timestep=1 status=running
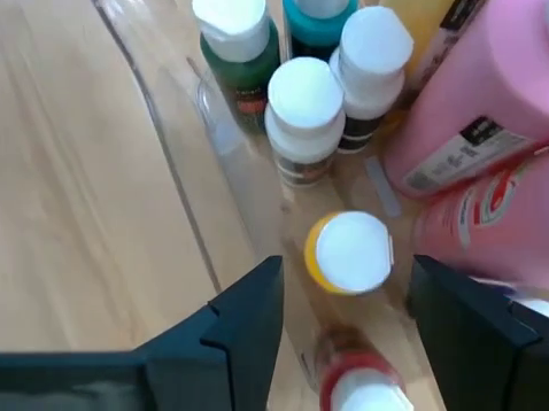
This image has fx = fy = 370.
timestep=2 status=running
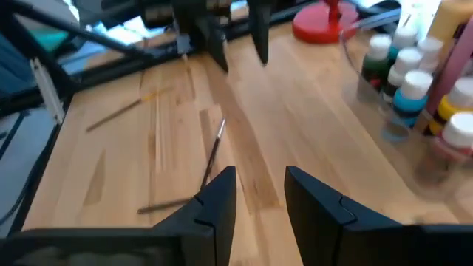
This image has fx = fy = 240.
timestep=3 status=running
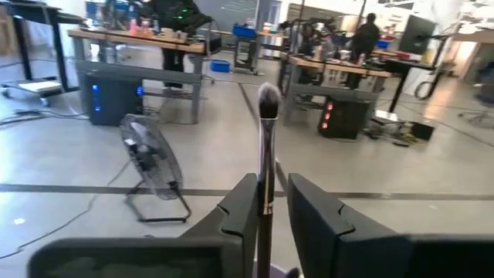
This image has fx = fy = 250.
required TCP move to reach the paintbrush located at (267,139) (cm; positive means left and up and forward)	(0.5, 2.4, -1.1)
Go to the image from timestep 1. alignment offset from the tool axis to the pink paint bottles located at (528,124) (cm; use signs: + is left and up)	(-5.0, 4.0)
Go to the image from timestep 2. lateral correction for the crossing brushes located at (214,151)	left
